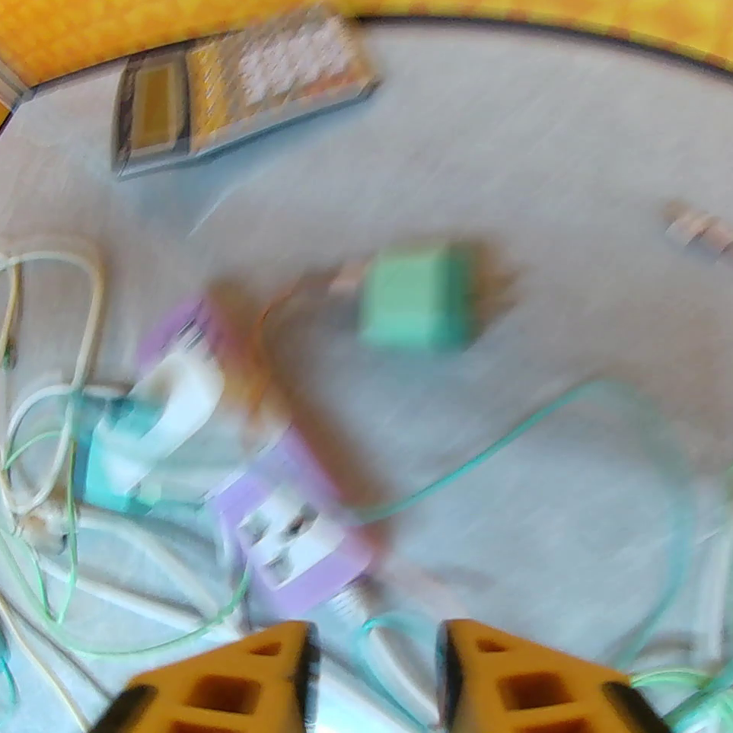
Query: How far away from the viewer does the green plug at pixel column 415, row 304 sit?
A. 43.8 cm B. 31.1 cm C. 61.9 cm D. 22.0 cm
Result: D
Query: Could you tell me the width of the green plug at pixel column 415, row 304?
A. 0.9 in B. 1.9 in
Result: B
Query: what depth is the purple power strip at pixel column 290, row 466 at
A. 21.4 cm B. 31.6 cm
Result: A
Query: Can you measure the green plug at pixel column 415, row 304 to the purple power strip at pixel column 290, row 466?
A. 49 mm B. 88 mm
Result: B
